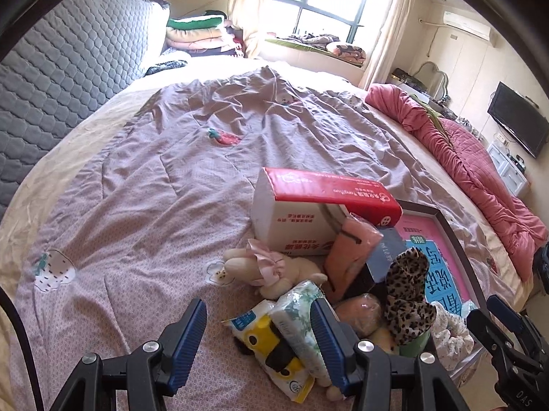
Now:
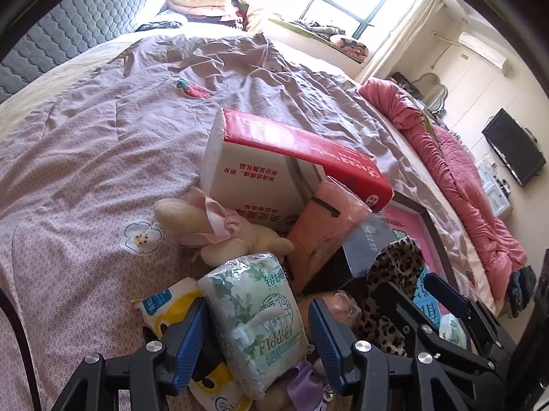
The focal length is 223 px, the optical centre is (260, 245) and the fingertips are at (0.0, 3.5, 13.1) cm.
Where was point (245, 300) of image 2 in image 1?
[306, 317]
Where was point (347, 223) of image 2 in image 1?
[368, 246]
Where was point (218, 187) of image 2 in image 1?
[274, 232]
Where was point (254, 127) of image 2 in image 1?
[292, 183]
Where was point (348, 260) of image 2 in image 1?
[371, 271]
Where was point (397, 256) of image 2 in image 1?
[406, 262]
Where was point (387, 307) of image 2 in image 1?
[403, 301]
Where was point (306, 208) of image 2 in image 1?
[337, 237]
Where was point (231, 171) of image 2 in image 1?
[282, 220]
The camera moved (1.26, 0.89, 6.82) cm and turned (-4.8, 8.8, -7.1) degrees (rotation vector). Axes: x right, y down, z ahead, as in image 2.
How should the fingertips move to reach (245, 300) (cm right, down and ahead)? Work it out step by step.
Same point in image 1: (306, 317)
Lens distortion: too large to triangulate
Depth ≈ 11.0 cm
Right of the camera = (x - centre x) · depth / focal length = (245 - 260) · 11.0 / 223 = -0.7 cm
Down from the camera = (y - centre y) · depth / focal length = (300 - 245) · 11.0 / 223 = 2.7 cm
Offset = (right, down, depth) - fingertips = (-0.7, 2.7, 11.0) - (0.0, 3.5, 13.1) = (-0.7, -0.8, -2.1) cm
Would the fingertips close on that exact spot? maybe
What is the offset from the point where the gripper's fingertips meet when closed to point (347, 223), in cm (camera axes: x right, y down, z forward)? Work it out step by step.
Same point in image 1: (368, 246)
Lens distortion: too large to triangulate
Depth ≈ 14.1 cm
Right of the camera ≈ 5.9 cm
Down from the camera ≈ -1.5 cm
Offset = (right, down, depth) - fingertips = (5.9, -1.5, 14.1) - (0.0, 3.5, 13.1) = (5.9, -5.0, 1.0) cm
Would the fingertips close on that exact spot? no
